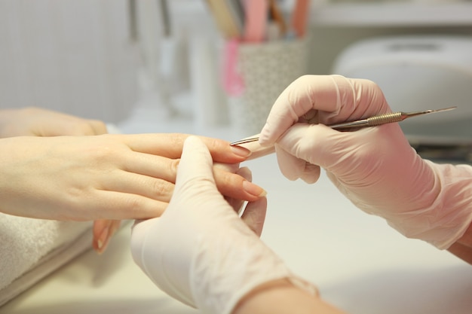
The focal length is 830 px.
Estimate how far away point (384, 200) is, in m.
0.521
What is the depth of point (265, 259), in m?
0.432
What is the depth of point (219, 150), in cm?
52.8
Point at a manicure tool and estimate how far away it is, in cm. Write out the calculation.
Pixel: (366, 123)
Endpoints: (231, 143), (455, 107)
Size in pixels = sqrt((455 - 231)^2 + (143 - 107)^2) = 227 px
True size ≈ 13.7 cm
Distance = focal length * true size / size in pixels = 830 * 13.7 / 227 = 50.1 cm
